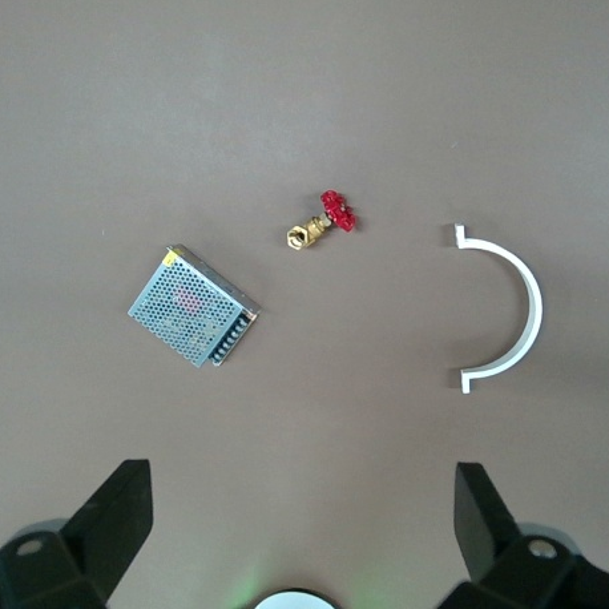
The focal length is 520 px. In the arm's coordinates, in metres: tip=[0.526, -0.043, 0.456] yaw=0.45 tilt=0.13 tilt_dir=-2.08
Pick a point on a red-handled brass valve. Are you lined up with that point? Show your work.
Red-handled brass valve: pixel (319, 222)
Where the gripper would land: (368, 284)
Error right in the image ≈ -0.053 m
Error up in the image ≈ 0.074 m
Image right, in the arm's axes = (cos(yaw), sin(yaw)) = (cos(0.45), sin(0.45)) = (0.900, 0.435)
Image up, in the arm's axes = (-sin(yaw), cos(yaw)) = (-0.435, 0.900)
Move = error right × image right + error up × image up = -0.053 × (0.900, 0.435) + 0.074 × (-0.435, 0.900) = (-0.080, 0.044) m
New position = tip + move = (0.526, -0.043) + (-0.080, 0.044) = (0.446, 0.001) m
Distance to move = √((-0.080)² + 0.044²) = 0.091 m
Lined up (within 0.02 m)? 0.091 ≥ 0.02, so no
